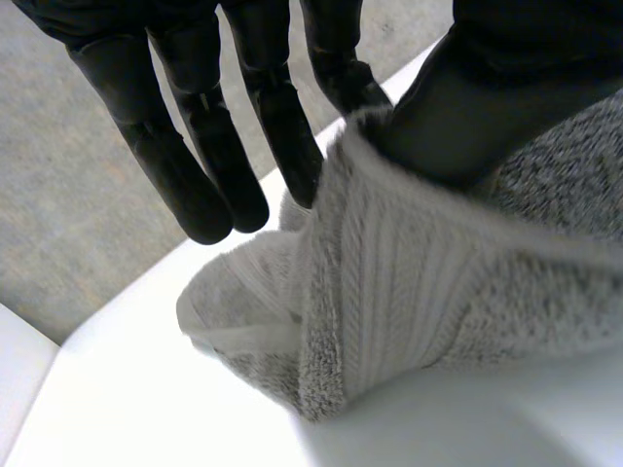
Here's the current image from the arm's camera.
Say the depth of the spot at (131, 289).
608 mm.

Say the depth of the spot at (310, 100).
670 mm.

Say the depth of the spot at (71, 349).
557 mm.

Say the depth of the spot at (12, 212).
555 mm.

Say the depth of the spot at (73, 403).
404 mm.

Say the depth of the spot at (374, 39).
683 mm.

